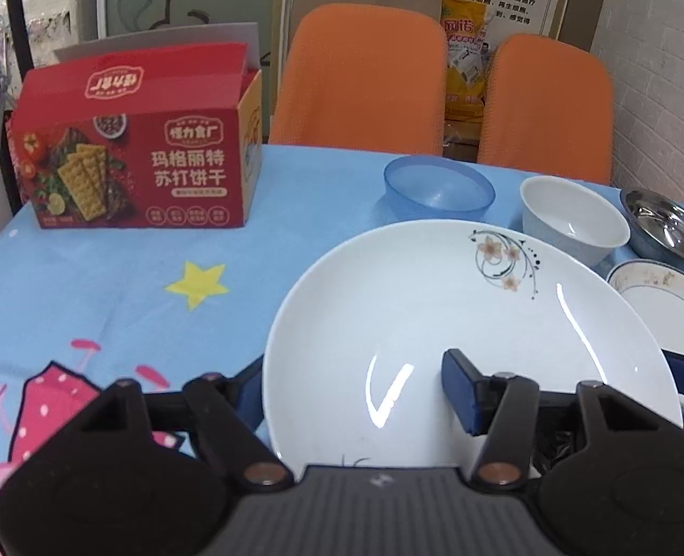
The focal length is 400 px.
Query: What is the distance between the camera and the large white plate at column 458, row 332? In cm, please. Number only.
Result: 17.9
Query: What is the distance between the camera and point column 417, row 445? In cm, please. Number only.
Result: 14.5
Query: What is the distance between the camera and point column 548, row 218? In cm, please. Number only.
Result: 35.7
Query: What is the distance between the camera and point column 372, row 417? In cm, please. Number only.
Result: 14.9
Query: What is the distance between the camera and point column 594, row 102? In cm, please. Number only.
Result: 76.5
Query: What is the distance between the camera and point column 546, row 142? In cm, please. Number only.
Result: 81.4
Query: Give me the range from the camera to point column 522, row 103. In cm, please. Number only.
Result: 77.8
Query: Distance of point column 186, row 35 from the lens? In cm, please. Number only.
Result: 28.3
